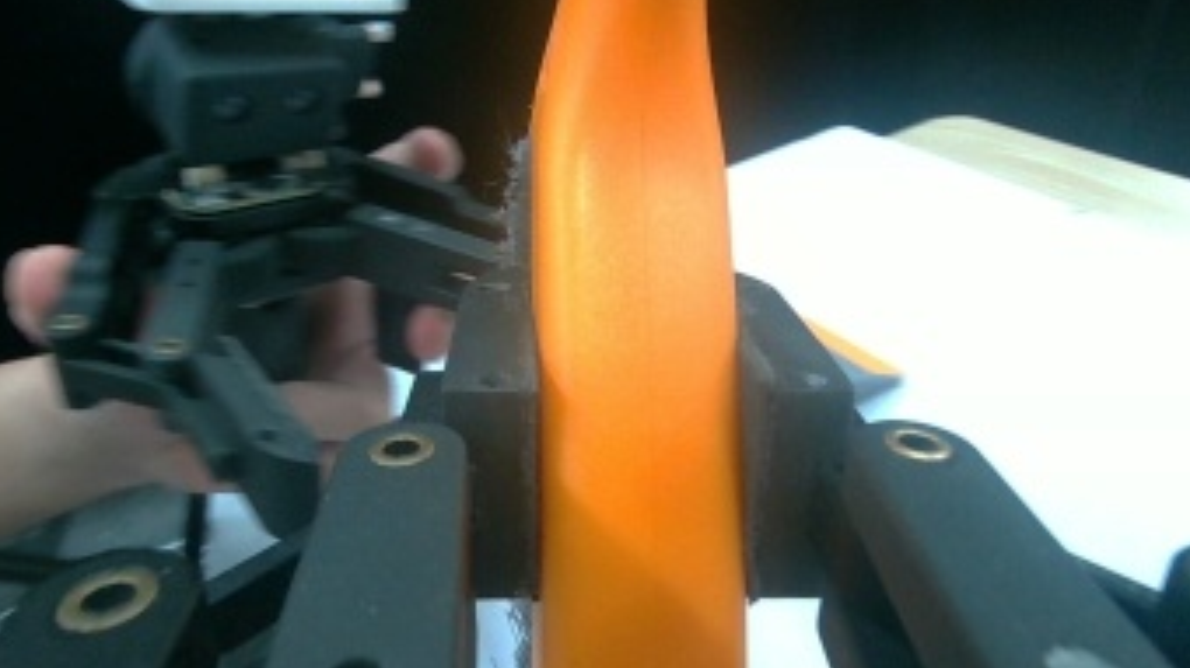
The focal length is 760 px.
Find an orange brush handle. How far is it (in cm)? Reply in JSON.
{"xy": [638, 631], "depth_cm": 7.8}
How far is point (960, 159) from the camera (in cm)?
52.9
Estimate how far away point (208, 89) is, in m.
0.186
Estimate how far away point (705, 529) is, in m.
0.080
